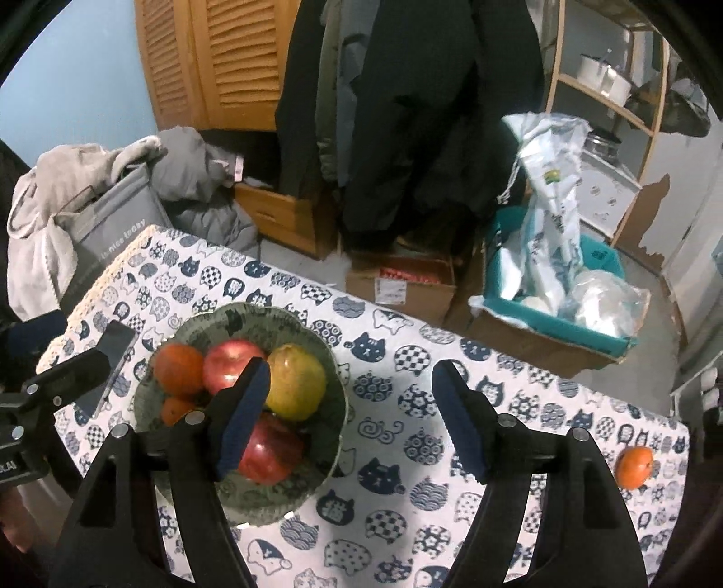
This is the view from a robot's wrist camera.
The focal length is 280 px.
- Between pixel (368, 370) and pixel (140, 217), which is nearer the lens? Tell me briefly.
- That's pixel (368, 370).
- depth of pixel (211, 298)
(Unit: centimetres) Tell me briefly.
- I'd say 36.8 cm.
- Hey, which is nearer the camera, pixel (396, 277) or pixel (196, 339)? Tell me briefly.
- Pixel (196, 339) is in front.
- Estimate the distance between the camera and pixel (167, 166). (Unit: centimetres) Tell me briefly.
- Depth: 57.7 cm.
